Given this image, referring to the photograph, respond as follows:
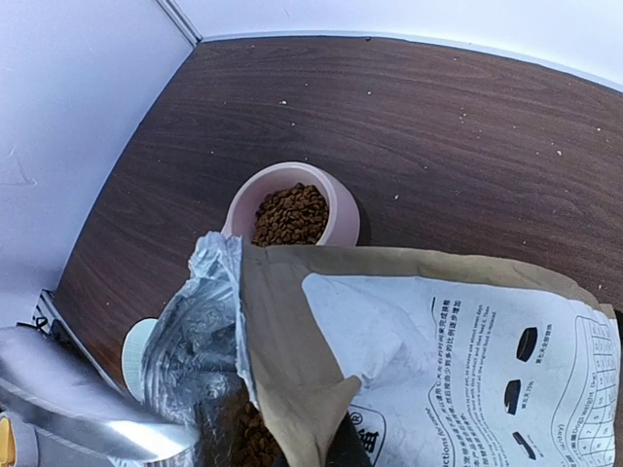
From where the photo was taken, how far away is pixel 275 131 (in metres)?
0.485

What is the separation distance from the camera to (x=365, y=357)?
111 millimetres

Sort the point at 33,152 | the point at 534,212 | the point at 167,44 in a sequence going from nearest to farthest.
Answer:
1. the point at 534,212
2. the point at 33,152
3. the point at 167,44

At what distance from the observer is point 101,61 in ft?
1.801

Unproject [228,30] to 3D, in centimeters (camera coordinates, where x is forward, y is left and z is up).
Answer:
(66.1, 20.7, 47.4)

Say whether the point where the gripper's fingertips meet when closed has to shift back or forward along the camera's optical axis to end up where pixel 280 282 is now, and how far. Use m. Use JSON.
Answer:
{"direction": "forward", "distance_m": 0.026}

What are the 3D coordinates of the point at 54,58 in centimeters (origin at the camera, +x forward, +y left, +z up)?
(45.5, 52.8, 34.9)

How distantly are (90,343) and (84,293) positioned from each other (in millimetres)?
103

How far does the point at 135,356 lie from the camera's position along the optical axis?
37.5 cm

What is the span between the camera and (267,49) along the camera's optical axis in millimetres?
584

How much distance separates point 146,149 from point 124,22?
0.322 metres

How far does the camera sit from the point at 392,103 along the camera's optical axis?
436 millimetres

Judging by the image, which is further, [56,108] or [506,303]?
[56,108]

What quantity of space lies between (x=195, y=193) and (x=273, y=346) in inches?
17.64

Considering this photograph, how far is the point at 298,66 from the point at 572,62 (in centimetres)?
46.5

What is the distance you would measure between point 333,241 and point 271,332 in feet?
0.813

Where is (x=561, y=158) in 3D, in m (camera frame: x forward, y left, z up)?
(0.329, -0.308, 0.093)

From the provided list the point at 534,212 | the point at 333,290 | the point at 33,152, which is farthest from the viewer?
the point at 33,152

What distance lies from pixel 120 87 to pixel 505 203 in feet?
2.545

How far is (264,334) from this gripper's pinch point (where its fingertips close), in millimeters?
29

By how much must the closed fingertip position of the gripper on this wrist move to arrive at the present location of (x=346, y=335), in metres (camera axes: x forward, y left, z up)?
(0.022, -0.009, 0.018)

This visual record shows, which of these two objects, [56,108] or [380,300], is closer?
[380,300]

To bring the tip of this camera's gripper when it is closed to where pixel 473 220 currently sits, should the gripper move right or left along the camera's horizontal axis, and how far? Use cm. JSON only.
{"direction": "right", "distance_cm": 17.5}

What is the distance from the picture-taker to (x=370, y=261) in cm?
13.4

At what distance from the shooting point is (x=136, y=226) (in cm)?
51.9

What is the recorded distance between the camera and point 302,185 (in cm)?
40.1
